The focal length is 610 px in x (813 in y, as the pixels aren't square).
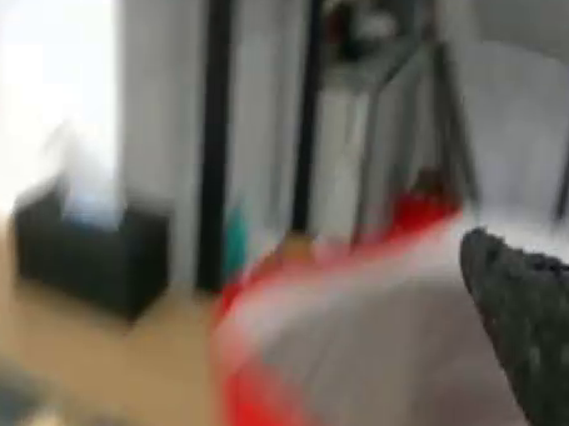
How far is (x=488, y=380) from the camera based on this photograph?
0.35 m

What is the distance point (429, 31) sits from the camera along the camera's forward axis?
2.75 meters

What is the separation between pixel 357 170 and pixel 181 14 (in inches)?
46.16

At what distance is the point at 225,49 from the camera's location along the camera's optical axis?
0.93 m

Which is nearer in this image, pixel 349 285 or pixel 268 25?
pixel 349 285

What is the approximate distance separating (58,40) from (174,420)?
0.47 meters

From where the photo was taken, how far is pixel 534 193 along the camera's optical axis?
3.11m

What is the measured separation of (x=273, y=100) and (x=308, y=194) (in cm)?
21.9

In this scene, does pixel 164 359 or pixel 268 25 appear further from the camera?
pixel 268 25

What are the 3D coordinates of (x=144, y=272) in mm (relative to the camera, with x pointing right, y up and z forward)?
(-191, -61, 808)

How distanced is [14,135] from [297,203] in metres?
0.77

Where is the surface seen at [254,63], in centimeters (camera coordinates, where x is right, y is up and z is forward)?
(-6.8, 23.4, 129.4)

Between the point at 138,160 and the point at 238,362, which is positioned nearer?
the point at 238,362

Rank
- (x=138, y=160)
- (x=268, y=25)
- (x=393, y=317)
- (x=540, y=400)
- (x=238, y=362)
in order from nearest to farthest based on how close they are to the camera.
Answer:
(x=540, y=400) → (x=238, y=362) → (x=393, y=317) → (x=138, y=160) → (x=268, y=25)

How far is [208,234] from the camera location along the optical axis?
1012 millimetres

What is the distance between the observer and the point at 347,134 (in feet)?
6.53

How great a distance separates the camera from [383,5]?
93.64 inches

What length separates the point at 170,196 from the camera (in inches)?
41.32

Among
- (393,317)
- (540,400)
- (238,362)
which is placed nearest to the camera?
(540,400)

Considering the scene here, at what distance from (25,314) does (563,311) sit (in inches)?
31.62

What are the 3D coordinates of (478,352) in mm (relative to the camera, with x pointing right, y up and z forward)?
(100, -56, 346)

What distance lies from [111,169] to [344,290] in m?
0.56

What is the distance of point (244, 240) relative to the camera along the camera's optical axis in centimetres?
117.4
